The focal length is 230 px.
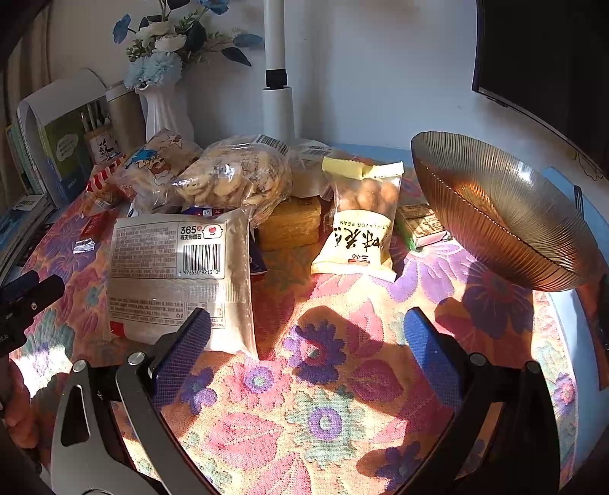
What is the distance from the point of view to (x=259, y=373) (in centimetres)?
13.0

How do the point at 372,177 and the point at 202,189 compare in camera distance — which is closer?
the point at 202,189

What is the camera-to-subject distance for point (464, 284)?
17.1cm

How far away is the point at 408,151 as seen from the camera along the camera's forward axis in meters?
0.41

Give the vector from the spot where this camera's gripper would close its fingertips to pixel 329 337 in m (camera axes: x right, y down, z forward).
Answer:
(0.016, 0.025, 0.019)

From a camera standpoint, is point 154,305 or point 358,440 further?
point 154,305

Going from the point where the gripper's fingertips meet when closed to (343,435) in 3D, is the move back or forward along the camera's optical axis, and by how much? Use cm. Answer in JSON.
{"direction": "back", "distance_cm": 2.9}

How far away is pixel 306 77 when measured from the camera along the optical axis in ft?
1.11

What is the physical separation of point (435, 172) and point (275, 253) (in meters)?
0.23

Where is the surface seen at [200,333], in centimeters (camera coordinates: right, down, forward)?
(-4.7, 4.0, 9.4)

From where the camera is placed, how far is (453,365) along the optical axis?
61 mm

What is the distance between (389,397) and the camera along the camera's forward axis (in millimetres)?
115

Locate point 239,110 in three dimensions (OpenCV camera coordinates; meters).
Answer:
(-0.124, -0.257, 0.385)

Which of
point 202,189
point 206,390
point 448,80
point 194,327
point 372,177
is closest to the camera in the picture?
point 194,327

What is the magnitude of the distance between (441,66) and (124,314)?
55.1cm

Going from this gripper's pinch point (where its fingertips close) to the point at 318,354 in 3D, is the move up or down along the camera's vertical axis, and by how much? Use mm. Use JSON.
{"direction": "down", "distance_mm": 34}

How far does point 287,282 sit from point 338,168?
98 millimetres

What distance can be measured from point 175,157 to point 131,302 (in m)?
0.12

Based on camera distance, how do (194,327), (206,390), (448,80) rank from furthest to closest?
(448,80)
(206,390)
(194,327)

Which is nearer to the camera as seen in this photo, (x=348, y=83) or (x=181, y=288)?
(x=181, y=288)

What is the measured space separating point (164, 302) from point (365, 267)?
0.15 m

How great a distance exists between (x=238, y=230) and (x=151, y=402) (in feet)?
0.38

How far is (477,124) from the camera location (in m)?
0.34

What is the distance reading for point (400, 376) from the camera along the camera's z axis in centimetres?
12.4

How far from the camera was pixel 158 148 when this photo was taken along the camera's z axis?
166mm

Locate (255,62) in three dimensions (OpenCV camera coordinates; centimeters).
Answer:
(-8.7, -32.1, 31.6)

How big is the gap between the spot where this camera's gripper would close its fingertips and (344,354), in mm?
43
